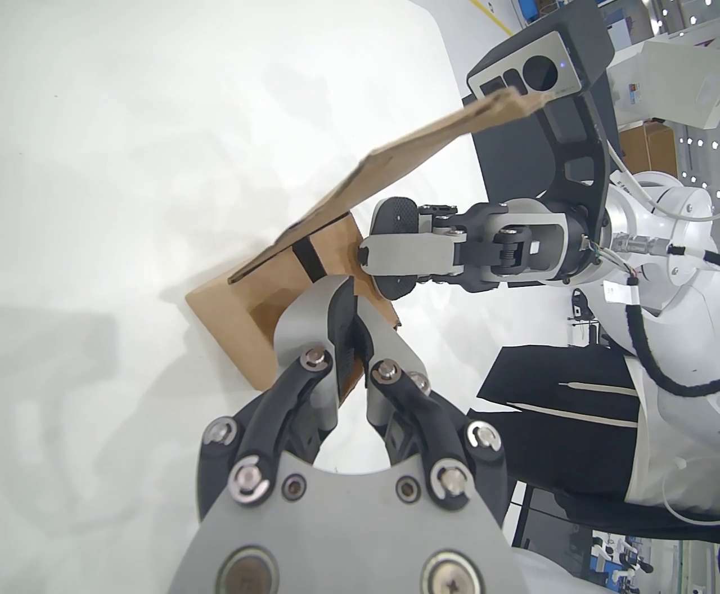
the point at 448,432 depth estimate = 6.8cm.
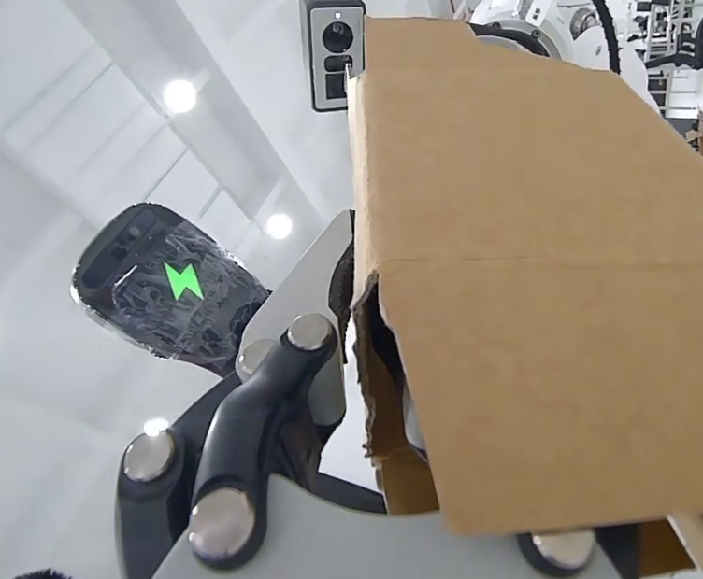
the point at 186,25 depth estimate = 337.5cm.
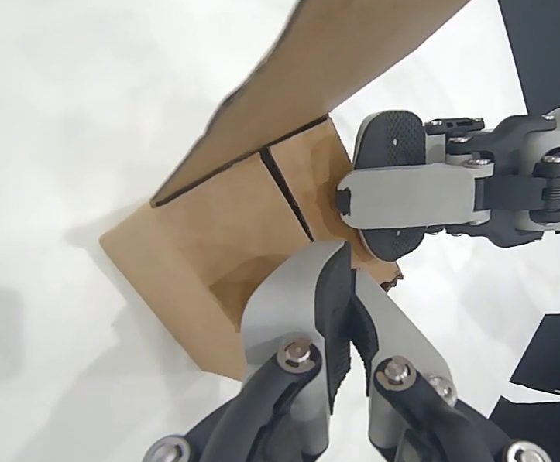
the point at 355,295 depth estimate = 11.0cm.
